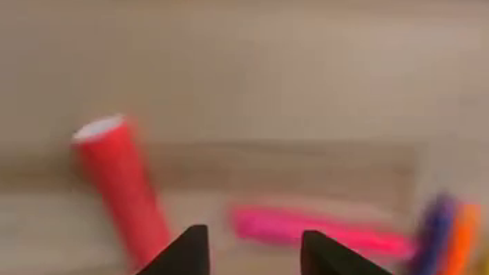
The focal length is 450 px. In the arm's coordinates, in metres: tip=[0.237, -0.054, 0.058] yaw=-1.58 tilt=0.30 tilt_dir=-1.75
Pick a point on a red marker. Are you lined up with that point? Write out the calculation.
Red marker: at (125, 194)
Where the gripper would land: (201, 163)
Gap right in the image ≈ -0.028 m
Gap up in the image ≈ -0.005 m
Image right, in the arm's axes = (cos(yaw), sin(yaw)) = (cos(-1.58), sin(-1.58)) = (-0.009, -1.000)
Image up, in the arm's axes = (-sin(yaw), cos(yaw)) = (1.000, -0.009)
Move = gap right × image right + gap up × image up = -0.028 × (-0.009, -1.000) + (-0.005) × (1.000, -0.009) = (-0.005, 0.028) m
Goal = tip + move = (0.237, -0.054) + (-0.005, 0.028) = (0.232, -0.026) m
Length of the move = √((-0.005)² + 0.028²) = 0.028 m
Lined up (within 0.02 m)? 0.028 ≥ 0.02, so no
